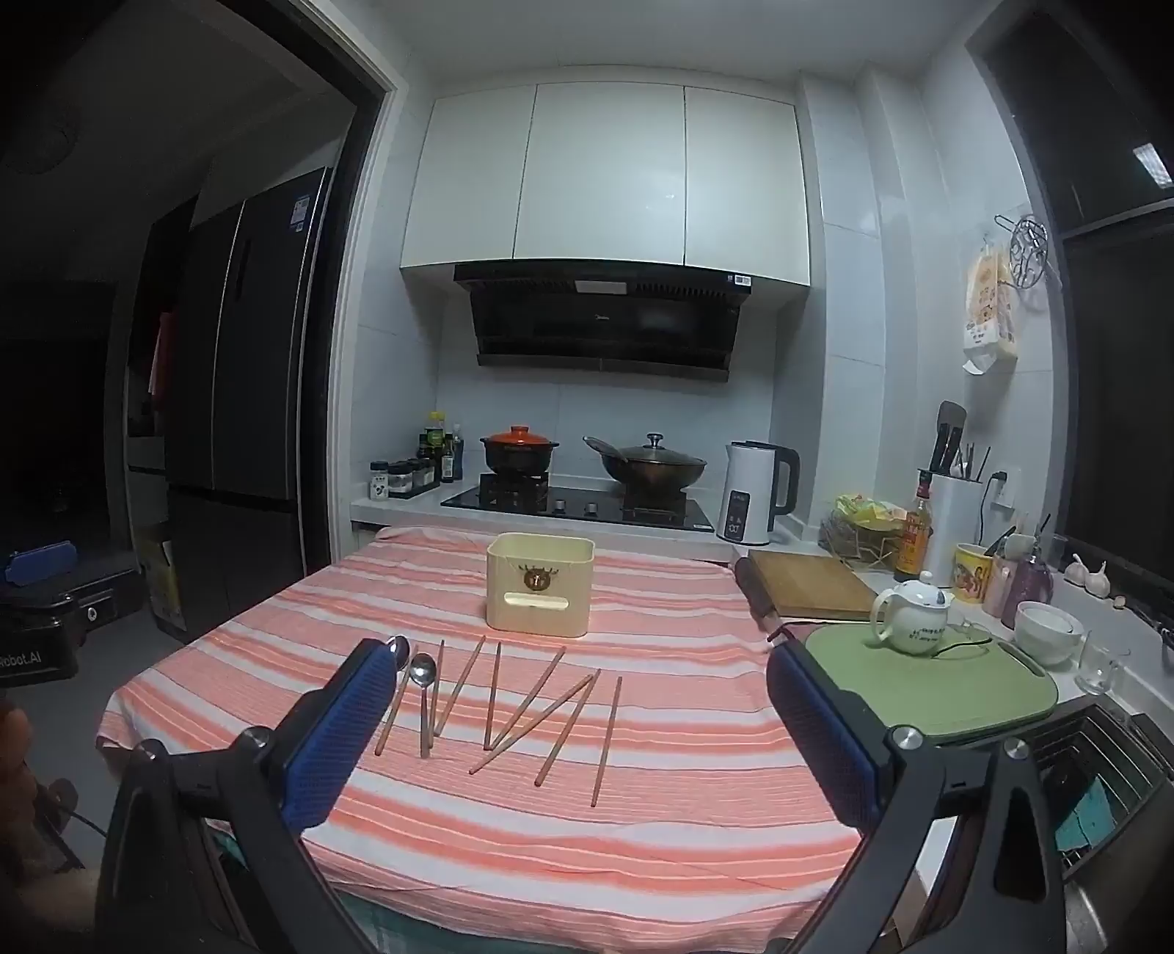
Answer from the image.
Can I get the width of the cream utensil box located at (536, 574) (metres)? ~0.159 m
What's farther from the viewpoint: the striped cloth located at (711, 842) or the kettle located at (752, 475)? the kettle
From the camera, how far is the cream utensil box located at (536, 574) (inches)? ~26.1 in
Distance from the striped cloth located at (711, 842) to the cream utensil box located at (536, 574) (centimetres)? ~44.8 cm
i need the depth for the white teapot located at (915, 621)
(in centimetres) ~46.0 cm
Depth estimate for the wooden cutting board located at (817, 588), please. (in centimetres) ~71.2 cm
